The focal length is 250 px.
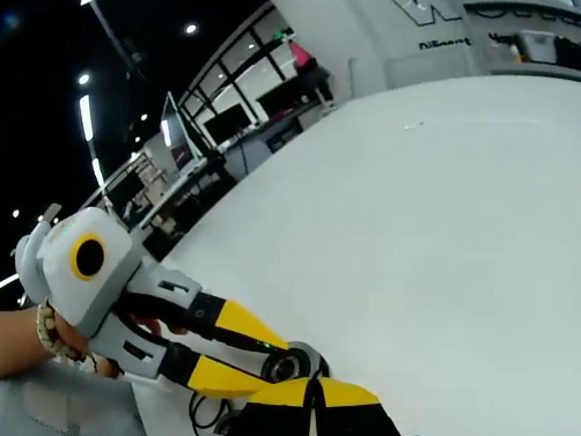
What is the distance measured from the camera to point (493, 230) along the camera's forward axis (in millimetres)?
136

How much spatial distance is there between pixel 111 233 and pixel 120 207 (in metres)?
3.742

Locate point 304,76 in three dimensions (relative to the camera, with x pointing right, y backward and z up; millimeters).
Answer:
(106, -2152, 1420)

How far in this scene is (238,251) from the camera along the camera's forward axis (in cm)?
32.6

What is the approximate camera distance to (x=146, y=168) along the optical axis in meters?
4.521

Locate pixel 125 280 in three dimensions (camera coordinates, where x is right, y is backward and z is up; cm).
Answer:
(-11.8, -14.1, -3.8)

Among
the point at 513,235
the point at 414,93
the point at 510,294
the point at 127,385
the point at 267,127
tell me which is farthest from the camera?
the point at 267,127

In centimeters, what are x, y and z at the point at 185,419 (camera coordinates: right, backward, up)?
(-9.5, -13.9, -16.2)

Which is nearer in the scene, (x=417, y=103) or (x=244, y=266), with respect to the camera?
(x=244, y=266)

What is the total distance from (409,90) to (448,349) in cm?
89.5

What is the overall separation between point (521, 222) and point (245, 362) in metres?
0.243

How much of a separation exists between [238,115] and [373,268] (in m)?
2.862

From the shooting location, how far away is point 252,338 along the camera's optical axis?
127mm

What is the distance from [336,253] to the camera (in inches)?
8.38

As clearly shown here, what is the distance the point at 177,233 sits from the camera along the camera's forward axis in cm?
354.4

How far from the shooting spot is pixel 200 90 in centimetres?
411.9

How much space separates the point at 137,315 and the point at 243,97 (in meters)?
4.269

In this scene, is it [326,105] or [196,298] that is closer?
[196,298]

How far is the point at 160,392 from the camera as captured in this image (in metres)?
0.180

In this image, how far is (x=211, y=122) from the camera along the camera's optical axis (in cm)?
247.1

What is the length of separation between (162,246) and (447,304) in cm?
381.8

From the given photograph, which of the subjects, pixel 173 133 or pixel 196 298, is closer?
pixel 196 298

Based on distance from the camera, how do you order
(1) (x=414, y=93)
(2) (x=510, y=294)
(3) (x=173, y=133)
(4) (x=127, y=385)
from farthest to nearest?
(3) (x=173, y=133) → (1) (x=414, y=93) → (4) (x=127, y=385) → (2) (x=510, y=294)
